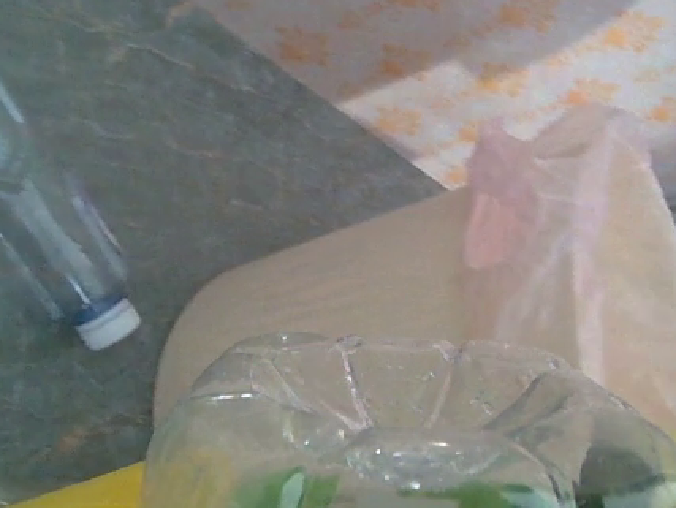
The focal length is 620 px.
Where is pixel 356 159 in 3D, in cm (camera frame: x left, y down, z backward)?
(-2.1, -10.0, -65.3)

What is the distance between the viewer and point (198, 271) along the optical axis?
0.474 metres

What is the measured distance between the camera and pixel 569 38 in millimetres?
517

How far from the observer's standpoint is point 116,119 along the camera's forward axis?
0.444 meters

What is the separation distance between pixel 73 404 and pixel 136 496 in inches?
13.55

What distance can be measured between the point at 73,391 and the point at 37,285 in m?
0.069

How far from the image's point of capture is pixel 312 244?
0.362 m

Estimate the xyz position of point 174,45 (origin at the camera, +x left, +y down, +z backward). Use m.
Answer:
(0.127, -0.164, -0.495)

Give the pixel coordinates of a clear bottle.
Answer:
(27,203)

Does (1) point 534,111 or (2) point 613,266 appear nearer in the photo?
(2) point 613,266

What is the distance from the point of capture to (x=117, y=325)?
0.371 m

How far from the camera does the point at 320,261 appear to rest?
345 mm

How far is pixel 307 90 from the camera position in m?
0.610

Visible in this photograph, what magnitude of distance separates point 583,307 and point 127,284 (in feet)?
1.005

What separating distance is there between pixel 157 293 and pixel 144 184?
0.078 metres

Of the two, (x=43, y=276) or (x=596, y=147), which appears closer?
(x=596, y=147)

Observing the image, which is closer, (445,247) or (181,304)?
(445,247)

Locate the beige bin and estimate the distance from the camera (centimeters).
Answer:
(360, 282), 31.4 centimeters

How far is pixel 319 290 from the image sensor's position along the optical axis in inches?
13.18
